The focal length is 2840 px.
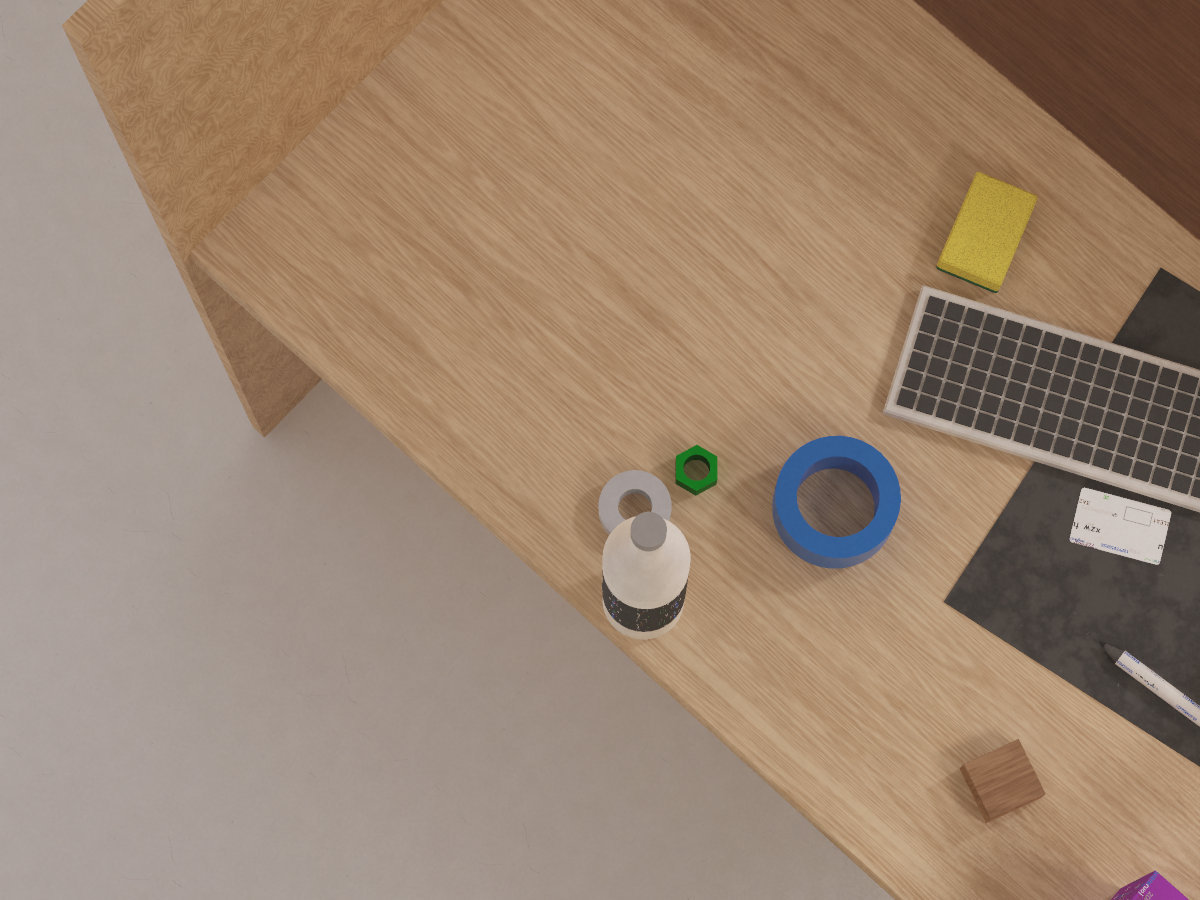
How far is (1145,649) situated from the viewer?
2.62 metres

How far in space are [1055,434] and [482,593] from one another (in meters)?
0.90

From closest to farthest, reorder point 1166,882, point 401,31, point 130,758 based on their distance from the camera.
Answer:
1. point 1166,882
2. point 401,31
3. point 130,758

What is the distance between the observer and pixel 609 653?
130.49 inches

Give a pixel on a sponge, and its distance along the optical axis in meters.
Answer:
[986, 232], 2.686 meters

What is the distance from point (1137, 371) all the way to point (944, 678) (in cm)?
34.5

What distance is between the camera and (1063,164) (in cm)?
273.4

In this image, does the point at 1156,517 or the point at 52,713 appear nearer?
the point at 1156,517

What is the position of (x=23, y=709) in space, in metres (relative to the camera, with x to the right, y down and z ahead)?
(-0.669, 0.301, 3.299)

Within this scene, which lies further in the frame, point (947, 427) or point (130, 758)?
point (130, 758)

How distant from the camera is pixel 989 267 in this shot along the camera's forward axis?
2.68 meters

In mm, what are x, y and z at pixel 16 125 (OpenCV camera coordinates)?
(-713, -396, 3472)

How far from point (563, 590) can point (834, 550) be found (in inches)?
10.00

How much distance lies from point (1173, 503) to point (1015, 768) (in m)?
0.30

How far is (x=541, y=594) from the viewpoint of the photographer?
131.16 inches

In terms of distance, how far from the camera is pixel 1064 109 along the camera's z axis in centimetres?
338.0

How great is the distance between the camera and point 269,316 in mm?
2697

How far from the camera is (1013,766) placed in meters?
2.56
